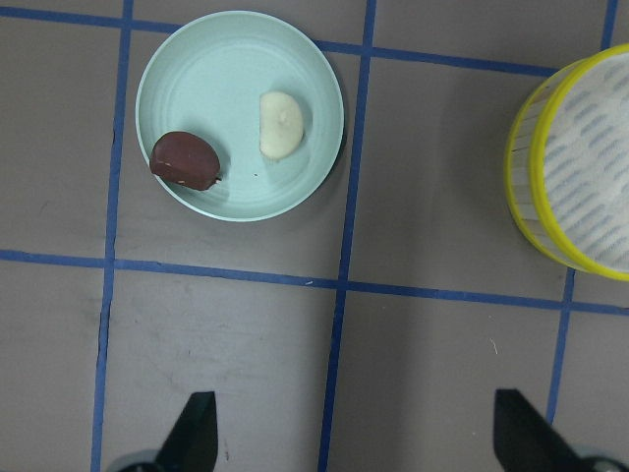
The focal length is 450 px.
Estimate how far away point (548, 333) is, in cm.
48.6
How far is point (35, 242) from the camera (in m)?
0.462
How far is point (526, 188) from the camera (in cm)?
42.8
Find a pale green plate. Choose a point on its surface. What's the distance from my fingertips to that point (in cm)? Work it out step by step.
Where the fingertips would meet: at (352, 400), depth ≈ 16.0 cm
Pale green plate: at (206, 78), depth ≈ 45.2 cm
Ahead = object depth - fingertip depth = 45.2 - 16.0 = 29.2 cm
Right of the fingertips ≈ -12.3 cm
Down from the fingertips ≈ -21.5 cm
Total distance = sqrt(ahead^2 + right^2 + down^2) = sqrt(29.2^2 + (-12.3)^2 + (-21.5)^2) = 38.3 cm
